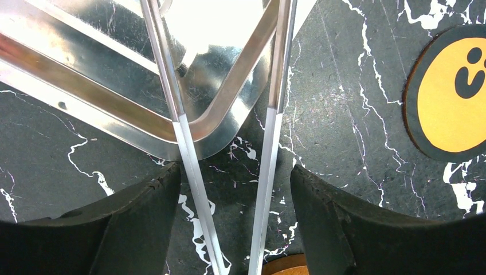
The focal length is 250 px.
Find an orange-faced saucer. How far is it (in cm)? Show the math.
Pixel: (453, 97)
Opposite edges: (444, 31), (444, 161)
Size in pixels = 161 - 31 = 130 px
True size ≈ 8.7 cm
Distance = focal length · true size / size in pixels = 250 · 8.7 / 130 = 16.7 cm
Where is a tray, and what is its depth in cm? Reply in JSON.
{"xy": [86, 86], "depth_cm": 13.4}
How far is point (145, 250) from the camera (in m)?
0.095
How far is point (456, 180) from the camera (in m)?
0.180
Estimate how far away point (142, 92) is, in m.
0.141
